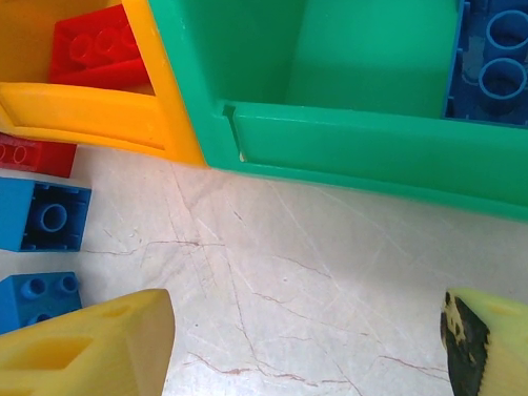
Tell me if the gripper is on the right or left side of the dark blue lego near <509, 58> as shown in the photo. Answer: left
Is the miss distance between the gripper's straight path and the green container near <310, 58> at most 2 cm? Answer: no
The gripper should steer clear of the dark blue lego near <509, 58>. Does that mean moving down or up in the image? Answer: down
